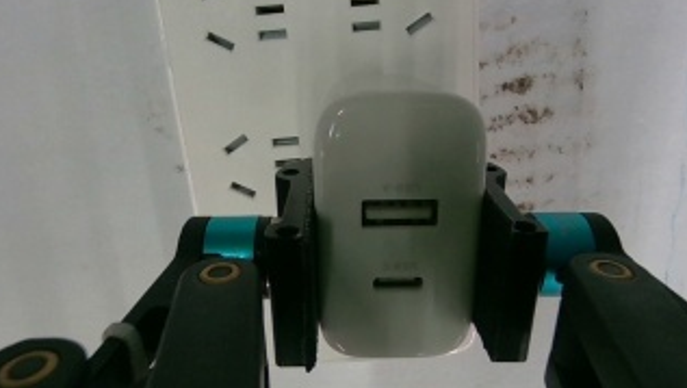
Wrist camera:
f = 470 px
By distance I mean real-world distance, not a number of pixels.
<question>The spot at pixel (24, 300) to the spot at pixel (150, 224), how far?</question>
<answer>6.2 centimeters.</answer>
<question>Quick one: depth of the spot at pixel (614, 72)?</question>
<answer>15.9 centimeters.</answer>
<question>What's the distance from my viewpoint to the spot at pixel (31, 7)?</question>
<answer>15.0 centimeters.</answer>
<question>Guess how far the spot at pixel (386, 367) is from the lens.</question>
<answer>19.3 centimeters.</answer>
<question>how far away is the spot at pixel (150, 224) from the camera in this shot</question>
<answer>17.3 centimeters.</answer>
